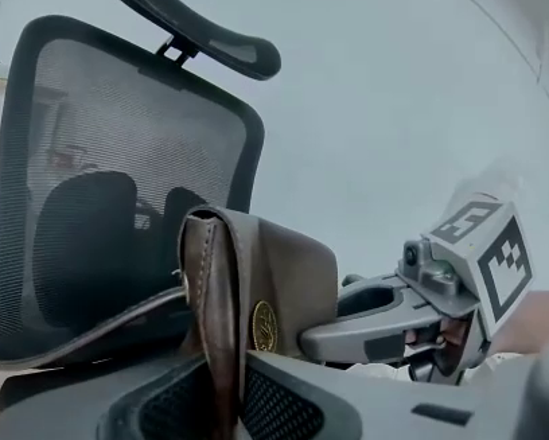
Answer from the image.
Question: Find the depth of point x=366, y=362. No need to be exact.
Answer: Its depth is about 0.12 m.

Question: Find the depth of point x=34, y=295. No need to be exact.
Answer: Its depth is about 0.12 m.

Question: Find the depth of point x=320, y=202. No need to be exact.
Answer: Its depth is about 0.76 m.

